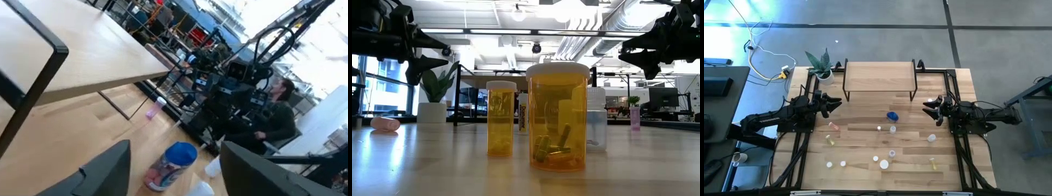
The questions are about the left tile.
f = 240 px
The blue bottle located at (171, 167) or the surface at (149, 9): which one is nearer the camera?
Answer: The blue bottle located at (171, 167) is in front.
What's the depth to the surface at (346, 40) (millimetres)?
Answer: Roughly 3633mm.
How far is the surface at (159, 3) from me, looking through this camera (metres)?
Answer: Its depth is about 3.688m.
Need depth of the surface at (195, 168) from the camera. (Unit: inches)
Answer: Its depth is about 23.1in.
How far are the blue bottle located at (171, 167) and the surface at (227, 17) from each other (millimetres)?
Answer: Around 3761mm.
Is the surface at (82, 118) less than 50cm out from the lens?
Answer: yes
